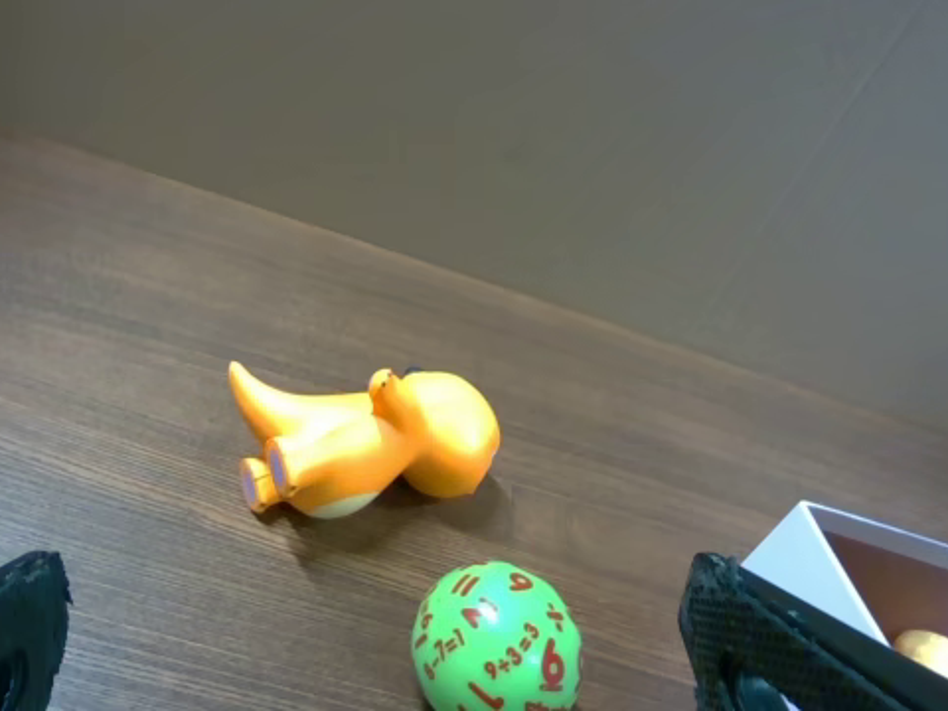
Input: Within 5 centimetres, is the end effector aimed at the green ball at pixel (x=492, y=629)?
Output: No
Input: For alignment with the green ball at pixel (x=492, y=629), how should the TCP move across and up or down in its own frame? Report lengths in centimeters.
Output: Go 4.1 centimetres to the right and 11.5 centimetres down.
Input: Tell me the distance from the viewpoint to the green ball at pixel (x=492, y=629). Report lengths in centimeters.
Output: 22.8 centimetres from the camera.
